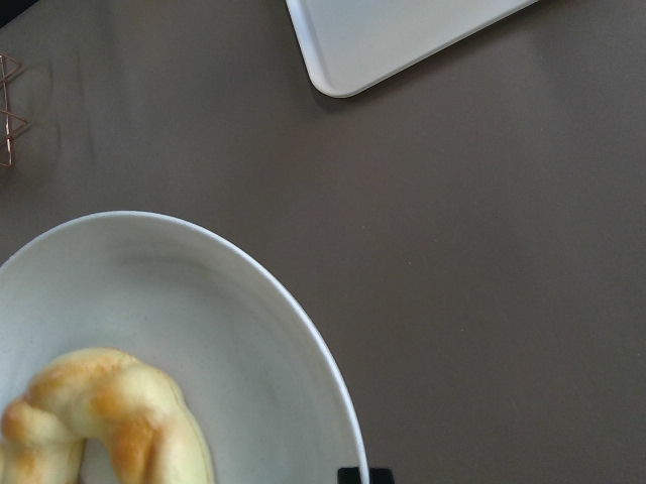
What's the camera's distance to the point at (400, 50) (centimetres)?
Answer: 38.8 centimetres
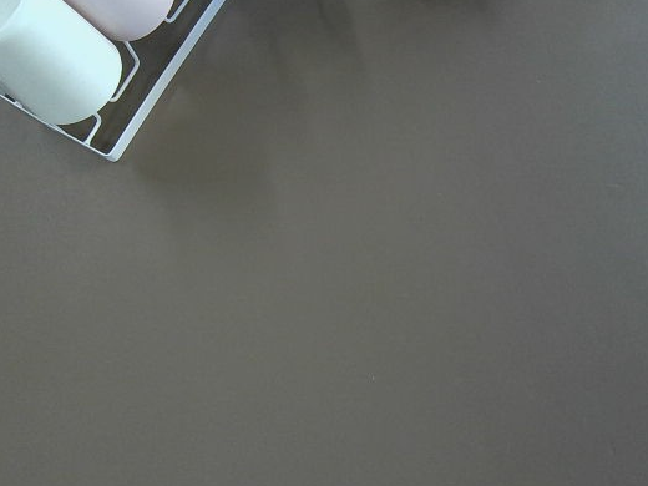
What's the camera's distance to the point at (345, 424) (centimetres)?
Answer: 41.2 centimetres
